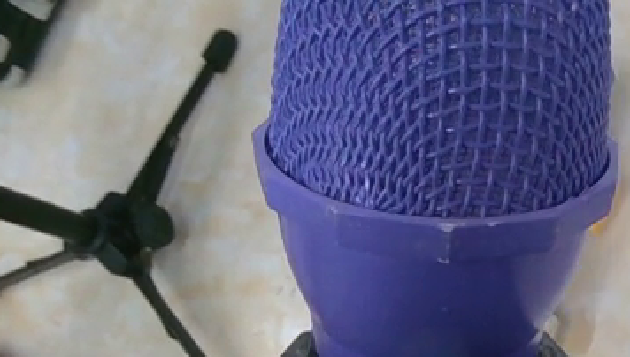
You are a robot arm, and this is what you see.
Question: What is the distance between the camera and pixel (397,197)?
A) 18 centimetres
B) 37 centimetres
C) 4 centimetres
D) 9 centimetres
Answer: D

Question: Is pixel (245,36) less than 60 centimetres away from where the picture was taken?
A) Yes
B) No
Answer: A

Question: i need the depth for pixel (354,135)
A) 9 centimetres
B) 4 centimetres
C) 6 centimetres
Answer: A

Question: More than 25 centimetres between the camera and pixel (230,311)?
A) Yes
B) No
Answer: A

